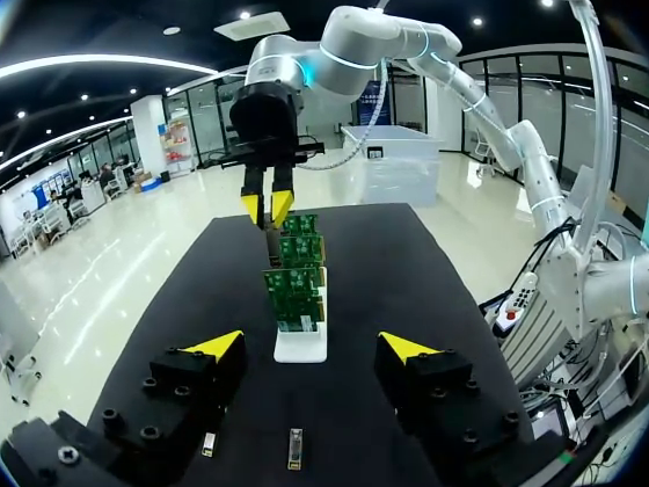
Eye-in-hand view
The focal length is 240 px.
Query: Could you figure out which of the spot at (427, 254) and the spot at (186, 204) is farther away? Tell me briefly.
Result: I'd go with the spot at (186, 204).
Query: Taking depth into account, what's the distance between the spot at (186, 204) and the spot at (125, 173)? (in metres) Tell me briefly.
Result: Estimated: 3.58 metres.
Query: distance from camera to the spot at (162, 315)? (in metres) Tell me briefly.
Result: The spot at (162, 315) sits about 0.42 metres away.
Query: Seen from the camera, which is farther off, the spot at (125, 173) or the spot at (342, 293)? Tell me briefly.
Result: The spot at (125, 173) is the farther one.
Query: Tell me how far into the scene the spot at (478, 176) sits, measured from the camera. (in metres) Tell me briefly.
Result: 3.71 metres from the camera.
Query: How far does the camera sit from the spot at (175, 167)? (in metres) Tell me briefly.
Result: Close to 4.97 metres.
